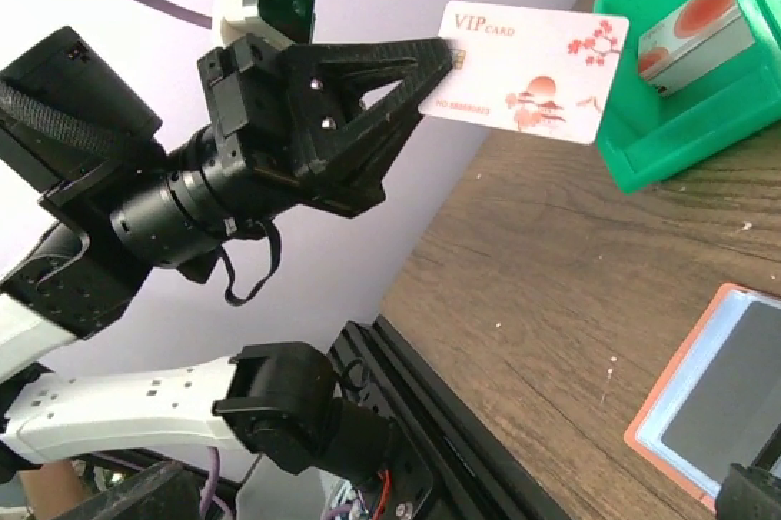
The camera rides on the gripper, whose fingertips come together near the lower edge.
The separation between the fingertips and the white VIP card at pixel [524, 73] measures 201 mm.
